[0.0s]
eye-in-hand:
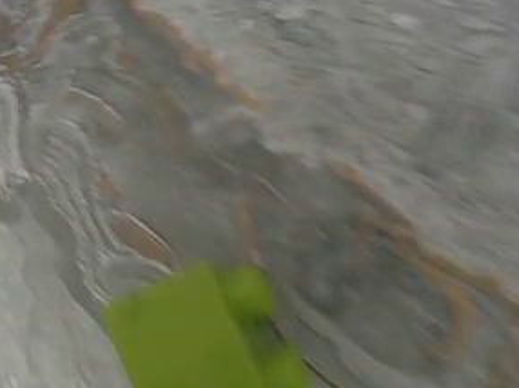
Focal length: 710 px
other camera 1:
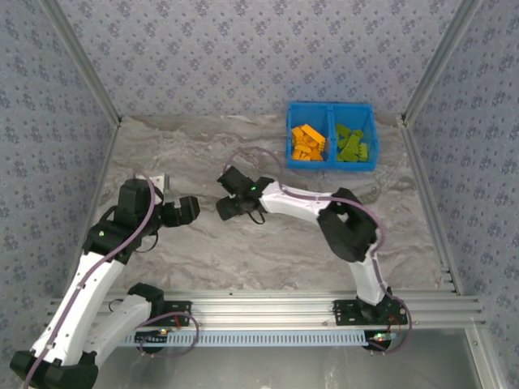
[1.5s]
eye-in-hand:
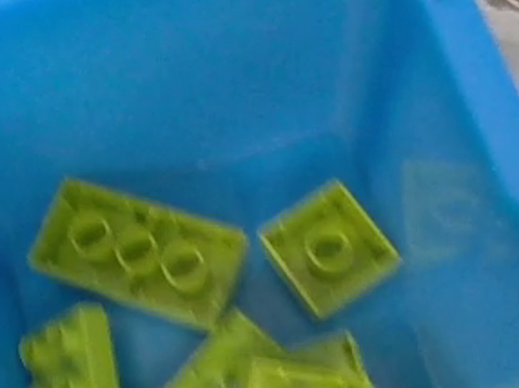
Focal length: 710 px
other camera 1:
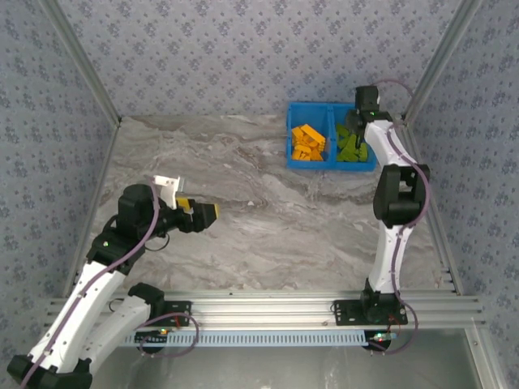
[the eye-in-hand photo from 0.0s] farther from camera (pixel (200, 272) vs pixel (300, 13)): pixel (300, 13)
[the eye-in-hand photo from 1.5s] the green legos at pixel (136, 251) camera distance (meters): 0.228
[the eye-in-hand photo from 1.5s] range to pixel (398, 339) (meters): 0.231
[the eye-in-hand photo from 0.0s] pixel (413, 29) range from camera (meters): 0.145
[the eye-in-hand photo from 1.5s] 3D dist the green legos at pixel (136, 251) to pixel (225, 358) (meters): 0.045
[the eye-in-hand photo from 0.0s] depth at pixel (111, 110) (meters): 0.148
